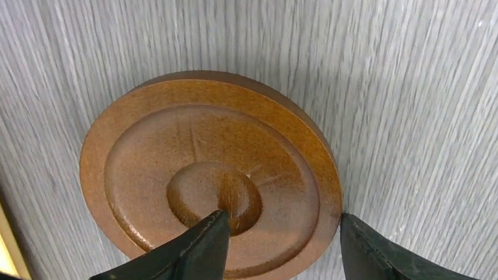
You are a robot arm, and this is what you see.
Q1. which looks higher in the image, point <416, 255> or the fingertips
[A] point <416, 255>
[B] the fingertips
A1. [B] the fingertips

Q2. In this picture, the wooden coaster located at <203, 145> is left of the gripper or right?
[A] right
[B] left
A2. [B] left

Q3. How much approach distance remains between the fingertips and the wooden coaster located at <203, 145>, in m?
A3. 0.006 metres

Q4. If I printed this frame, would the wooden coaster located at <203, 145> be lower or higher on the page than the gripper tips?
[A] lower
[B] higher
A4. [B] higher

